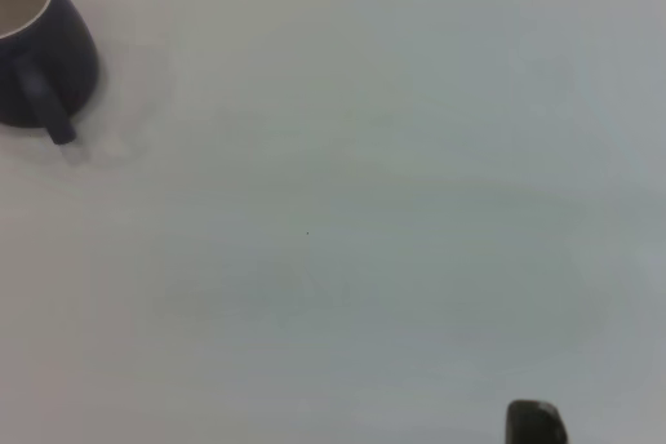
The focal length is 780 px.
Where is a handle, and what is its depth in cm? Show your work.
Pixel: (39, 92)
Edge pixels: (22, 59), (66, 142)
Apparent size = √((66 − 22)² + (142 − 59)²) = 94 px
Actual size ≈ 6.0 cm
Depth = focal length × actual size ÷ apparent size = 780 × 6.0 ÷ 94 = 49.8 cm
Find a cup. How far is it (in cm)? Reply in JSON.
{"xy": [47, 47], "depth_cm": 51.7}
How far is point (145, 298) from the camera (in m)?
0.510
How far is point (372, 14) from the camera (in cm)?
63.1
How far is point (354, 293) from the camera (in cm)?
51.4
